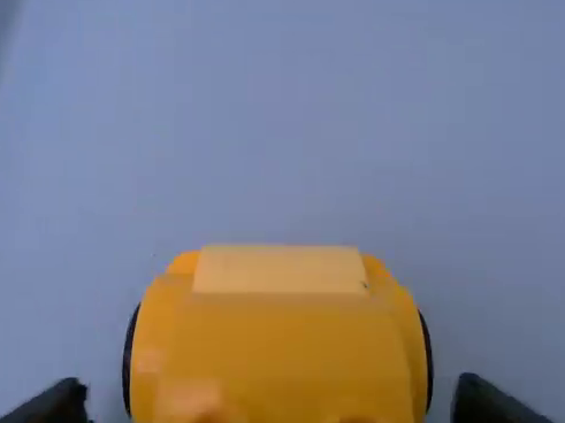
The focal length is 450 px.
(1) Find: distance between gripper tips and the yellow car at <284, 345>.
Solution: Estimated at 2.2 cm.
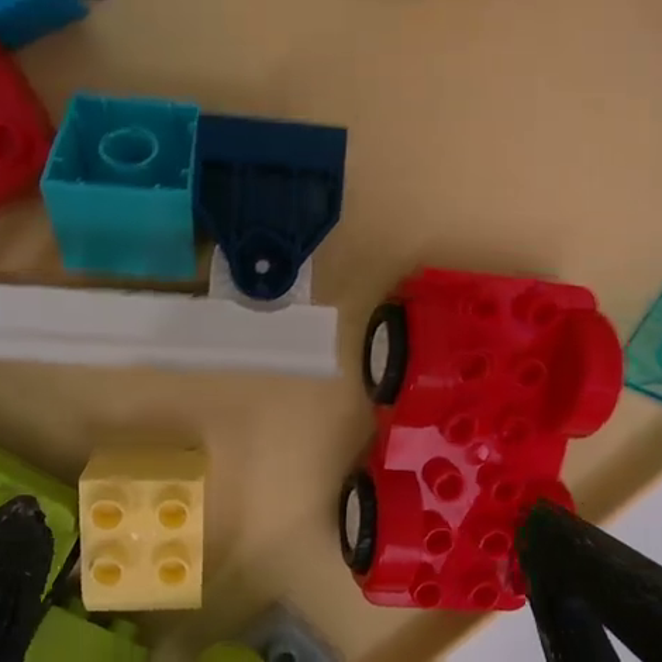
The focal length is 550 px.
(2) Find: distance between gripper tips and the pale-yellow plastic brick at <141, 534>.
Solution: Estimated at 6.5 cm.
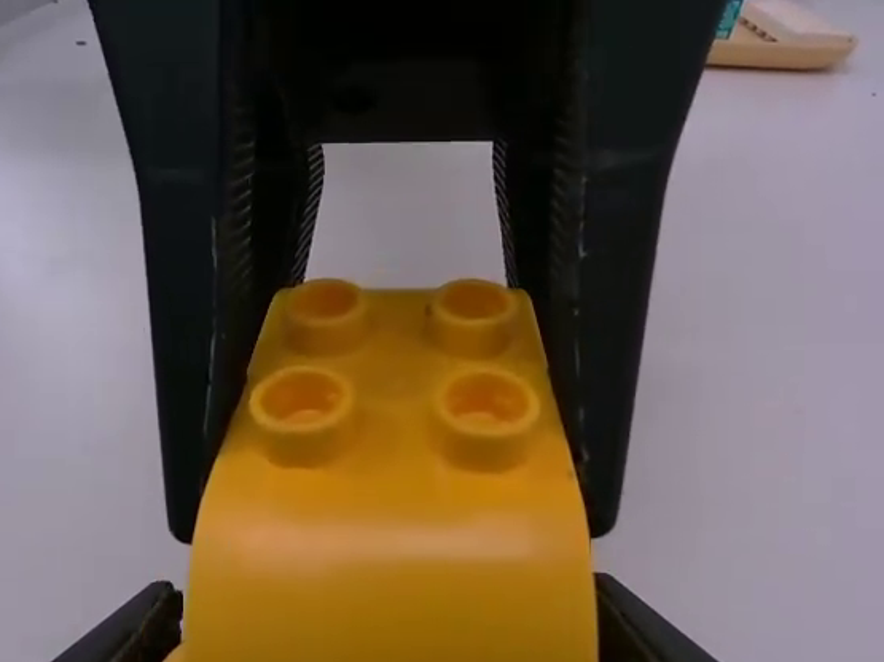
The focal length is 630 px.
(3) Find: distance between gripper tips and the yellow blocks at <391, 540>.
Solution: Estimated at 4.7 cm.
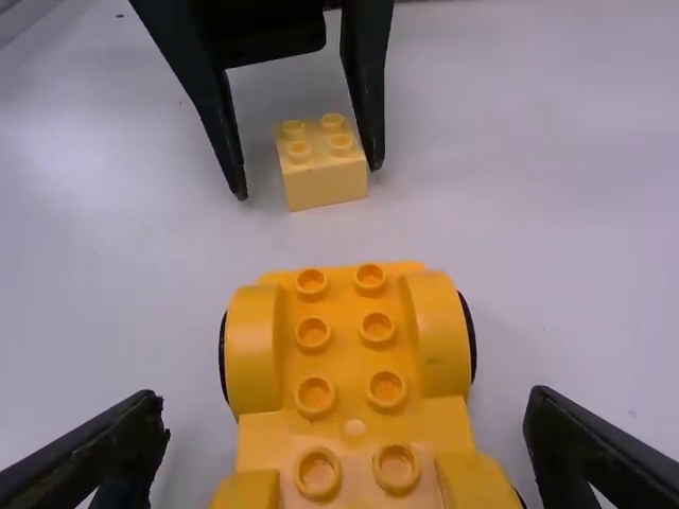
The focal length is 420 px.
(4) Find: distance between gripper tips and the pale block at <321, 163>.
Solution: Estimated at 9.3 cm.
